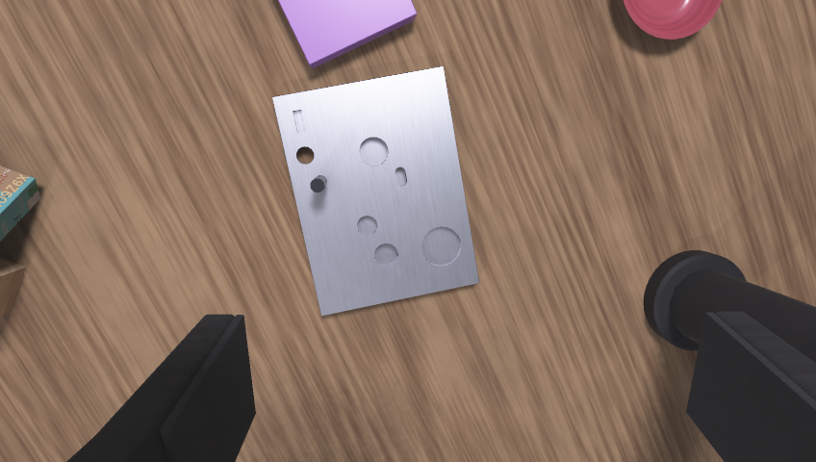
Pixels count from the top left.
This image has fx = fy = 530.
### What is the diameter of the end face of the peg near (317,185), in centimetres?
1.0

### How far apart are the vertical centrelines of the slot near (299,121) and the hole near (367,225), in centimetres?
9.8

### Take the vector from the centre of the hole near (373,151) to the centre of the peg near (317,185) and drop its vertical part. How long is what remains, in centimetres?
4.9

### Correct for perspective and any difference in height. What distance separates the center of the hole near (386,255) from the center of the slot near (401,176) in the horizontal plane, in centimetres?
6.6

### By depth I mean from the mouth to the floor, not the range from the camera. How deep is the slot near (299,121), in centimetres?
0.4

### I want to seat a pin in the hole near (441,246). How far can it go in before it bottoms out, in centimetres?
0.5

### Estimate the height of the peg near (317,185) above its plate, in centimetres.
3.9

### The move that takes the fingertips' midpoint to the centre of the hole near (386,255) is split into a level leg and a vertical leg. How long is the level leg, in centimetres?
5.5

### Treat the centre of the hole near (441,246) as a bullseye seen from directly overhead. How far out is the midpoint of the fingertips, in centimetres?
7.0

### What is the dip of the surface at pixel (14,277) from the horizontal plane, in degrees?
90

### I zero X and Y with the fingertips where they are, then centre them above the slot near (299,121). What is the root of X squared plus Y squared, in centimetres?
8.3

